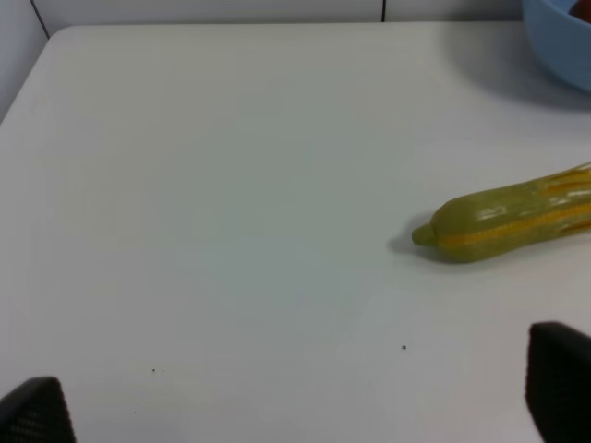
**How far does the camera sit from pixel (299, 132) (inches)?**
Approx. 19.0in

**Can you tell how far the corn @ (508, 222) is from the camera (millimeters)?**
Approx. 356mm

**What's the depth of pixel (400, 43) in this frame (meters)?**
Approx. 0.573m

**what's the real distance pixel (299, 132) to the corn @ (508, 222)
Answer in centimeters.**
Approx. 19.8cm

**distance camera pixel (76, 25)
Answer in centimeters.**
Approx. 62.5cm

